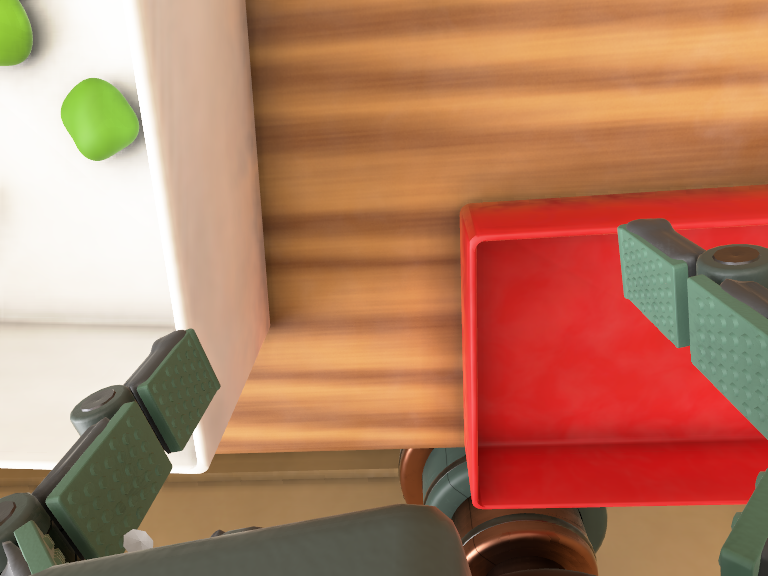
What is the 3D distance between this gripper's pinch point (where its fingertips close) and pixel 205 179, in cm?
21.2

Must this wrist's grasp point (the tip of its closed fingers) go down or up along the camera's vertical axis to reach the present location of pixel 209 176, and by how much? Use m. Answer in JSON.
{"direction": "up", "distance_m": 0.079}

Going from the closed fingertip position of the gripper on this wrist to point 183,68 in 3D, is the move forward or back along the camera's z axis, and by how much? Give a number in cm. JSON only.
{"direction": "forward", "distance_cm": 11.9}

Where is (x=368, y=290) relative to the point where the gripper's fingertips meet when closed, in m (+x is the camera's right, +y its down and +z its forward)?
(-0.021, -0.005, 0.342)

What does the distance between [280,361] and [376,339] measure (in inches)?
4.16

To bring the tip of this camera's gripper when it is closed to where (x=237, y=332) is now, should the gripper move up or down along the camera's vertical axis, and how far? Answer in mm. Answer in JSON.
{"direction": "down", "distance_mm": 27}

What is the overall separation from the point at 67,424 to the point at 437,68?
1.295ft

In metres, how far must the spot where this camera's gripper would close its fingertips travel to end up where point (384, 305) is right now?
0.348

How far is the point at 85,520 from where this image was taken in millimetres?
115

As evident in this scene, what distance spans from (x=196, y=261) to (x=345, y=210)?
0.188m

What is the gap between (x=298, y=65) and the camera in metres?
0.432

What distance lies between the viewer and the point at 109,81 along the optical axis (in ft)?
1.418

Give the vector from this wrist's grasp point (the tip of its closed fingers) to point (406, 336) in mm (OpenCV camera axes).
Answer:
(17, 41, 362)

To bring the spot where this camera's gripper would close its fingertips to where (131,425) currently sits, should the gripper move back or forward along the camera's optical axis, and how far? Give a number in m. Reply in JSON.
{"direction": "back", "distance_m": 0.036}

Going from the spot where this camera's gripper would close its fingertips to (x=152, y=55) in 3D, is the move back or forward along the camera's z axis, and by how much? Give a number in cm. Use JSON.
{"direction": "forward", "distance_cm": 8.1}

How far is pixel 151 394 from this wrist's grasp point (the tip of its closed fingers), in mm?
78

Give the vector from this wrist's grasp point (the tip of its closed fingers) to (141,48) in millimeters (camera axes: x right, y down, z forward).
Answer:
(-119, -120, 74)

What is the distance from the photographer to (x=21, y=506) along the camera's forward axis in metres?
0.109

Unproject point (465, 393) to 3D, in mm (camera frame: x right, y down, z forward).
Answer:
(80, 104, 519)

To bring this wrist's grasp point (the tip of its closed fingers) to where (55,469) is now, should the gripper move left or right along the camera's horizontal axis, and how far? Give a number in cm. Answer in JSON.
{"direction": "left", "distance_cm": 8.3}
